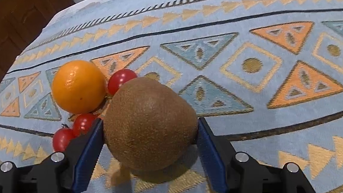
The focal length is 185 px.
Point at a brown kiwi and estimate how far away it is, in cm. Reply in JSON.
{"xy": [150, 126], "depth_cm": 9.2}
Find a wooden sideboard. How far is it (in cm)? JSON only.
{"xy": [8, 27], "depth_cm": 97.7}
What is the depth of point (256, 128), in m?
0.118
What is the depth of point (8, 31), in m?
0.972
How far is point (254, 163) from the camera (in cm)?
6.8
